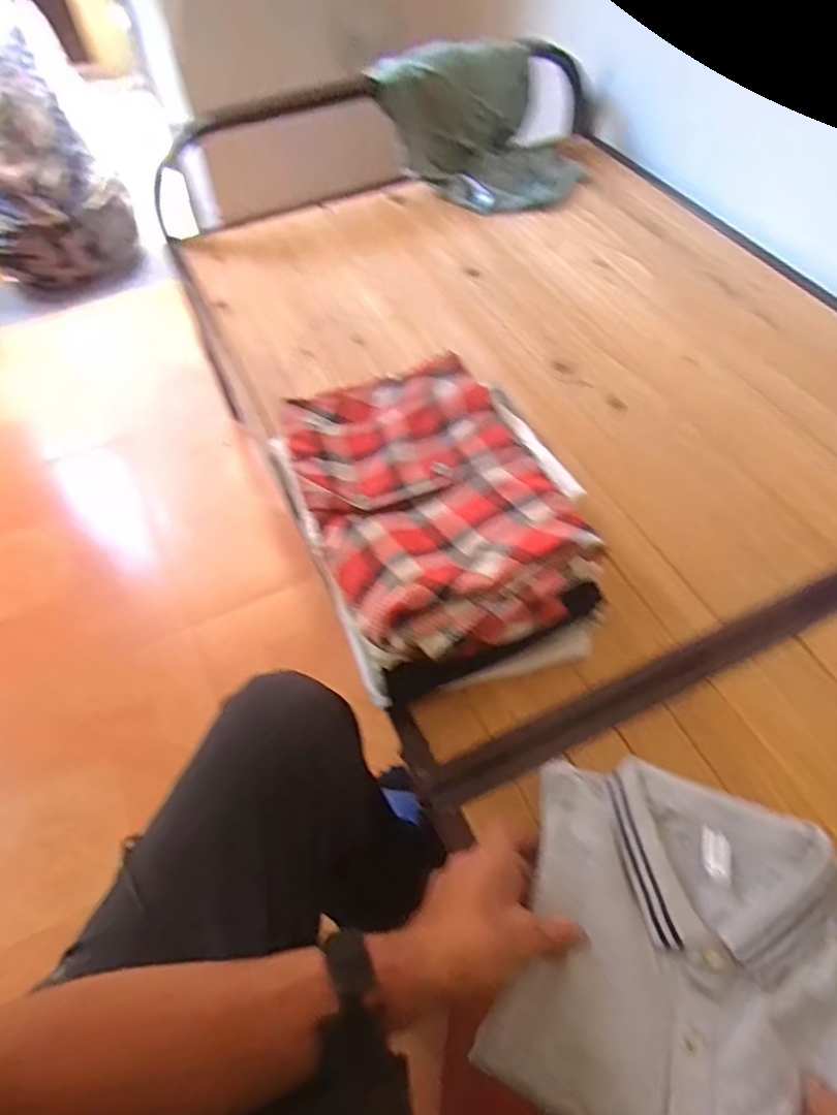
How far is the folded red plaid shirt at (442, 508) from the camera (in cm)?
57.3
